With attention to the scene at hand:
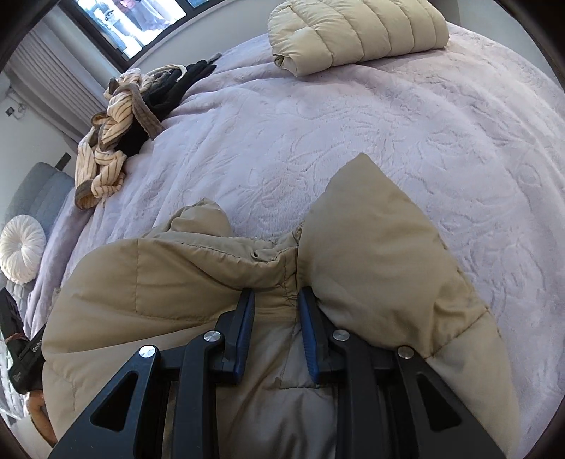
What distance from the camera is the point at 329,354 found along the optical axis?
0.067 metres

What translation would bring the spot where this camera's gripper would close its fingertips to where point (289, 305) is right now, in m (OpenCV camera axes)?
(0.005, -0.004, -0.020)

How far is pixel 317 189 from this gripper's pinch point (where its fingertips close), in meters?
0.077

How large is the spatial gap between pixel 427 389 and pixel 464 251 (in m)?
0.074

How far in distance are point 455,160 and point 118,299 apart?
0.227m

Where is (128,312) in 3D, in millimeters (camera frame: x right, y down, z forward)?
(-83, 40, 96)

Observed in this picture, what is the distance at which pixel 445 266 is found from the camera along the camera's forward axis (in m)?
0.068

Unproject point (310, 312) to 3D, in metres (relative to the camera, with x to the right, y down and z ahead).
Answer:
(0.014, 0.030, 0.088)

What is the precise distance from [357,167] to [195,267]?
100 millimetres

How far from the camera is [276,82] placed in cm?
25.8

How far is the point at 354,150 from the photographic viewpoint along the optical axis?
0.471 feet

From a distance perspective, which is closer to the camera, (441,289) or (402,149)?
(441,289)

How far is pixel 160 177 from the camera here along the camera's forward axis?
0.275 metres

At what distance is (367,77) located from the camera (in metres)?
0.184

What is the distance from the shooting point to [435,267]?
0.221ft

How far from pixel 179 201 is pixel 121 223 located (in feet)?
0.495

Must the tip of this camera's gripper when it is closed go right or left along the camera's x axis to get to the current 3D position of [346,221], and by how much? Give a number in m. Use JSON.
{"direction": "right", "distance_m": 0.029}

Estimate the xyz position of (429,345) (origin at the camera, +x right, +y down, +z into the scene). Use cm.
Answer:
(5.7, 3.9, 6.0)

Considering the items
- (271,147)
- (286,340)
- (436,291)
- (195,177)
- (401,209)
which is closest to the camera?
(436,291)

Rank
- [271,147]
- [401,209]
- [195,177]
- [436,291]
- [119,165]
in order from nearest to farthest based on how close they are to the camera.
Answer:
[436,291], [401,209], [271,147], [195,177], [119,165]

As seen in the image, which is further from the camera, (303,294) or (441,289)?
(303,294)

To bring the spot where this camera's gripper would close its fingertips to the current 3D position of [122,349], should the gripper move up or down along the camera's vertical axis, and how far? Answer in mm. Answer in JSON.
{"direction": "down", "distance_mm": 22}

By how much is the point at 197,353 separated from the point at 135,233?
232mm

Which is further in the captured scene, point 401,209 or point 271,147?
point 271,147

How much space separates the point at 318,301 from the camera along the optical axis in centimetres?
9.6

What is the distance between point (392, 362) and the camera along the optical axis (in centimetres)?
6.1

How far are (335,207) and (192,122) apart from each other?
0.351 metres
